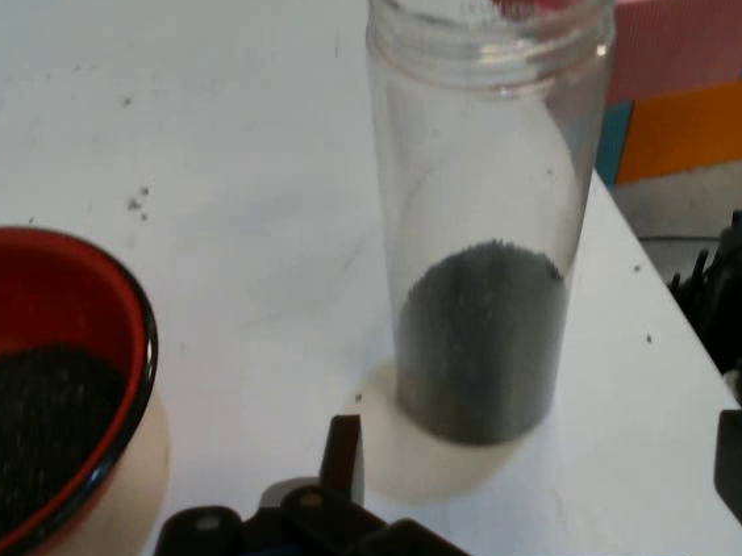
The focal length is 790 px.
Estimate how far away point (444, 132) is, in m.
0.193
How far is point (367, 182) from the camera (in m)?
0.413
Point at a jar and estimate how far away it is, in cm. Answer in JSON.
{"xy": [490, 72], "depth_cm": 17.9}
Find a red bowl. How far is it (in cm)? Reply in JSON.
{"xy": [42, 287], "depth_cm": 32.7}
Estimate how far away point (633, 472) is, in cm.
29.5
